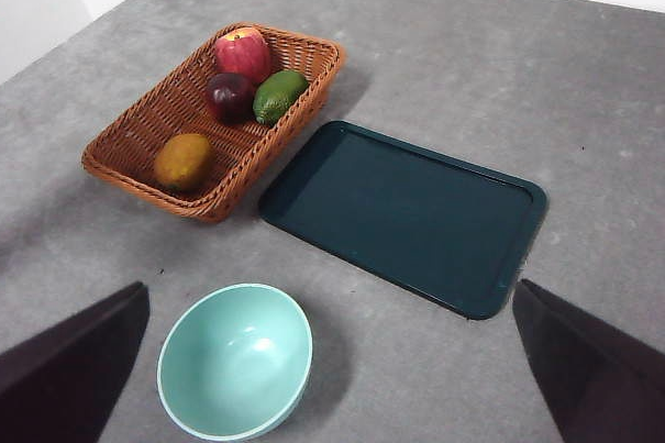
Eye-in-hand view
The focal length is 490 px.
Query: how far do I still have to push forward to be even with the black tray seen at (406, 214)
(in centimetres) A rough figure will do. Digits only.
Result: 35
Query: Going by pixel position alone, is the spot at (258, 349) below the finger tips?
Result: yes
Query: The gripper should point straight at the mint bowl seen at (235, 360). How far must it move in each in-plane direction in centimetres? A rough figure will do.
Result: left: 8 / down: 23
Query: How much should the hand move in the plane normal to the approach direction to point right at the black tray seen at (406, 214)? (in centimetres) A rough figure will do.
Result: right: 8 / down: 15
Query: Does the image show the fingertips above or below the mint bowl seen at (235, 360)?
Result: above
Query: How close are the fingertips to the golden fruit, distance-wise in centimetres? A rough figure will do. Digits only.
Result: 44
